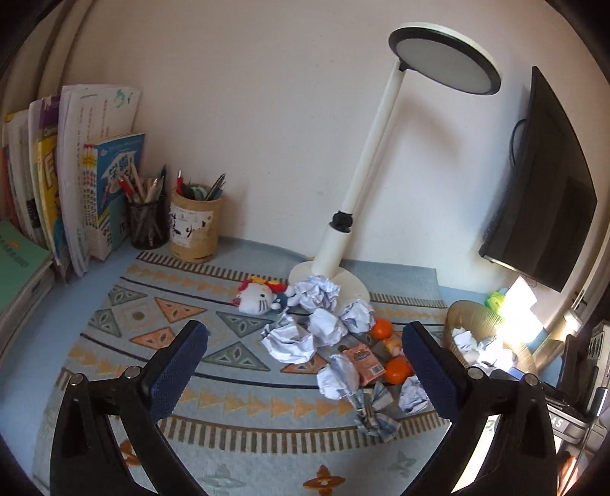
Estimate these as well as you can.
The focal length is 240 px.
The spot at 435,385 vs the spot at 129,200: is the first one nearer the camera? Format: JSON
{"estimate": true}

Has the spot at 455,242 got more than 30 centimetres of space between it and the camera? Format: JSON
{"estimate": true}

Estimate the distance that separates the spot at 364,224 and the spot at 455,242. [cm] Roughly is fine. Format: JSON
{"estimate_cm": 28}

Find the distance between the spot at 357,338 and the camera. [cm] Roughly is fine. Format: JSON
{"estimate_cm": 35}

